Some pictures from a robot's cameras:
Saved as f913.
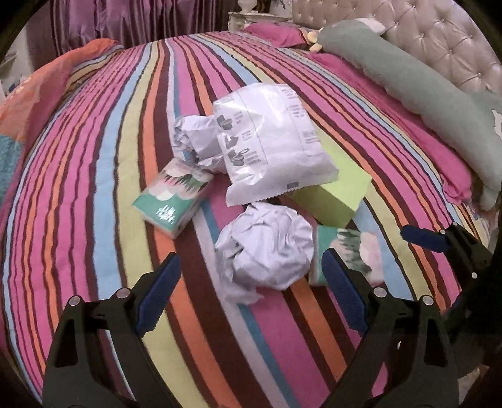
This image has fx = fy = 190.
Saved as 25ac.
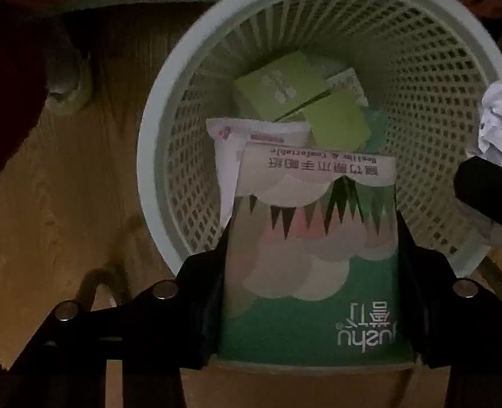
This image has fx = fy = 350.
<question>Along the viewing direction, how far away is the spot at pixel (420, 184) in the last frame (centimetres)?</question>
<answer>28.8 cm</answer>
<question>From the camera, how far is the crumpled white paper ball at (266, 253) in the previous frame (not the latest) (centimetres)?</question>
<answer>10.6 cm</answer>
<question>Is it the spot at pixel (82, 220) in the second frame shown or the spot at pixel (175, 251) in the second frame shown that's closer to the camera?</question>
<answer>the spot at pixel (175, 251) in the second frame shown</answer>
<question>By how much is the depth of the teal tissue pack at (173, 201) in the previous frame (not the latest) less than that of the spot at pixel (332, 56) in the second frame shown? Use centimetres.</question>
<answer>17.8 cm</answer>
